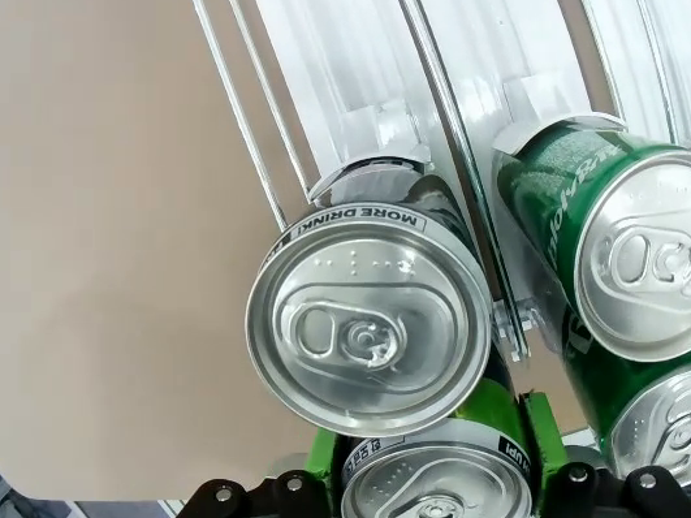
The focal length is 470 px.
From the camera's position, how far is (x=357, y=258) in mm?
96

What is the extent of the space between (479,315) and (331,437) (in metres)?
0.053

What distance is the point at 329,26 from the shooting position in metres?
0.207

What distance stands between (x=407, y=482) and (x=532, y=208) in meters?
0.083

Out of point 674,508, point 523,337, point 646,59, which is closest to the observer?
point 674,508

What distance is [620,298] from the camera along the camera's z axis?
0.306 feet

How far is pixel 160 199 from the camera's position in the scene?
0.257 meters

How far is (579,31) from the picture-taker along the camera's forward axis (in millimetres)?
190

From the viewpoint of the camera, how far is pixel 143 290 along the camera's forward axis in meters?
0.279

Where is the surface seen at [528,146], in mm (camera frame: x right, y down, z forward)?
(67, -42, 161)

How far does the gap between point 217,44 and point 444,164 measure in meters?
0.132

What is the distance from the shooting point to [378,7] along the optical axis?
0.659ft

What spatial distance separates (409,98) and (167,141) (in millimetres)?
133

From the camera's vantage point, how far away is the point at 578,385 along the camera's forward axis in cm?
13.5

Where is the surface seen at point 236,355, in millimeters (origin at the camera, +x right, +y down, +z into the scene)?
(-68, 60, 285)

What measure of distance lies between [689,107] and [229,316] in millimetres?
285

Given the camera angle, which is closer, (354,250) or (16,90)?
(354,250)

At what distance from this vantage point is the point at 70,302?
29.3cm

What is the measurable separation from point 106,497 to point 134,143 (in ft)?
1.097

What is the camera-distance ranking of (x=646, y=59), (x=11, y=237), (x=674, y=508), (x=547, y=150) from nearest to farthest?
(x=674, y=508) < (x=547, y=150) < (x=646, y=59) < (x=11, y=237)

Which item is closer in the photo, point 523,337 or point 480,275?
point 480,275

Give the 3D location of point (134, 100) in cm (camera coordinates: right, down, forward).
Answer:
(-11.9, -9.0, 23.9)

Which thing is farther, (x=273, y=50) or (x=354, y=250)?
(x=273, y=50)
